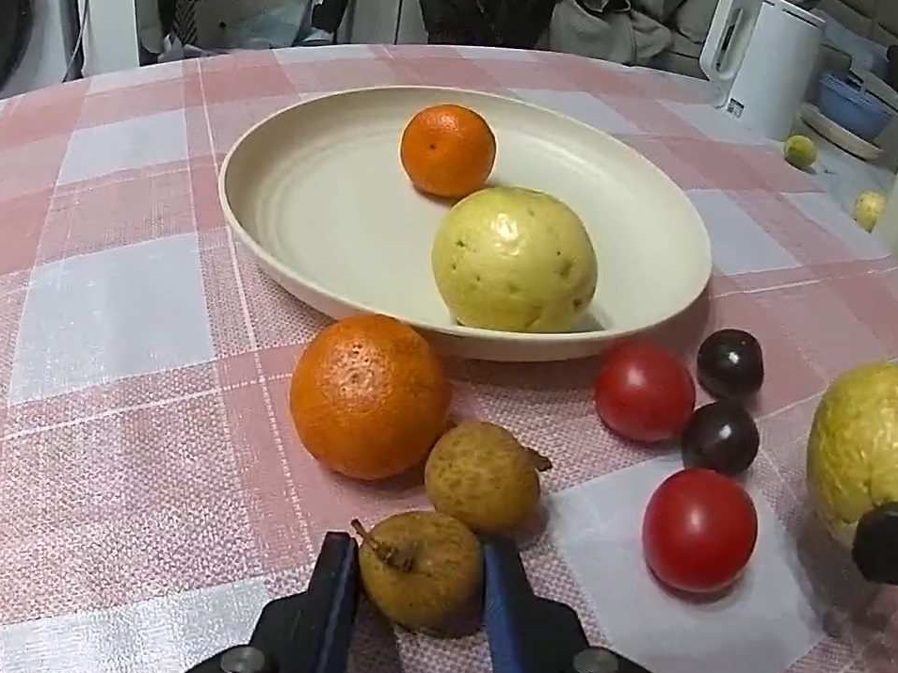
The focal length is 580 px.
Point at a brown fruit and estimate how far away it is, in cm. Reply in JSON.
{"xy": [483, 476], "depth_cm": 13.0}
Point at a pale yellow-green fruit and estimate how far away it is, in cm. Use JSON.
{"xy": [513, 260], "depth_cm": 15.3}
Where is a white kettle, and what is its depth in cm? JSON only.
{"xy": [765, 57], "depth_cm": 64.0}
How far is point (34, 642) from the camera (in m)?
0.110
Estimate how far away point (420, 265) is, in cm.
21.1
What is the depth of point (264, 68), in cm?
36.2
